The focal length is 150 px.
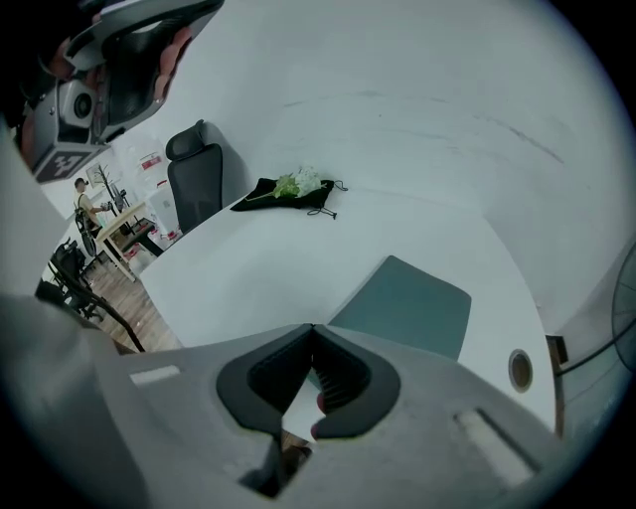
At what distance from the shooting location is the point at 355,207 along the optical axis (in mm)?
406

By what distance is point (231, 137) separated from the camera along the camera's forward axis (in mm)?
550

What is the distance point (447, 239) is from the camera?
278 mm

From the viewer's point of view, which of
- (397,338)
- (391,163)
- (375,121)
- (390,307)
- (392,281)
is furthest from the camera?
(391,163)

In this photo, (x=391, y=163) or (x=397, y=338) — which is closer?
(x=397, y=338)

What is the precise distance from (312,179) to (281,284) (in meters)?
0.325

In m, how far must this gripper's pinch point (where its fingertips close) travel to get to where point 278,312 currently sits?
0.104

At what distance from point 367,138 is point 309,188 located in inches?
9.64

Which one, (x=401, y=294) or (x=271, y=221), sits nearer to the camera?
(x=401, y=294)

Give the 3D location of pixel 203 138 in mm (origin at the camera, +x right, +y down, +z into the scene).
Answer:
(-603, -605, 584)

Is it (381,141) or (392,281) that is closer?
(392,281)

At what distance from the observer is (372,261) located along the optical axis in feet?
0.822

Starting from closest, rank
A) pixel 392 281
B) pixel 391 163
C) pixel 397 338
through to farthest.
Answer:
pixel 397 338
pixel 392 281
pixel 391 163

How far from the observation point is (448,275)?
209 mm

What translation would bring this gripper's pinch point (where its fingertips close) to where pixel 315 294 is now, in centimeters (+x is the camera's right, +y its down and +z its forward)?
(0.7, 1.1, 10.6)

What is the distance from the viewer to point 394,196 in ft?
1.478

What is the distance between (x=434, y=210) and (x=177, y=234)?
152.5 cm

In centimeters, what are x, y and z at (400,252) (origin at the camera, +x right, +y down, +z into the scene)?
(16.2, 0.2, 26.2)

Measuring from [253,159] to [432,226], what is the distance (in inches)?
28.23

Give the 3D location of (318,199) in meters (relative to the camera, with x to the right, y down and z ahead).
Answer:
(0.009, -0.141, 0.400)

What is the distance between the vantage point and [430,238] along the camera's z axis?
0.286m

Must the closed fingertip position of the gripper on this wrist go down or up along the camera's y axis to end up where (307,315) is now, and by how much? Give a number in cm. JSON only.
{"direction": "down", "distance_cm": 3.3}

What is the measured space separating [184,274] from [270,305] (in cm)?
22.7

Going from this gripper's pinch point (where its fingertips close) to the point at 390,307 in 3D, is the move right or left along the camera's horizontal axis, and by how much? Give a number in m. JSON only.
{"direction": "right", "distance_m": 0.109}

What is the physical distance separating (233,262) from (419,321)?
32.9 cm

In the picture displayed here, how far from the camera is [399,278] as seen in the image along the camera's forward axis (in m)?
0.218

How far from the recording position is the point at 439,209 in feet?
1.238
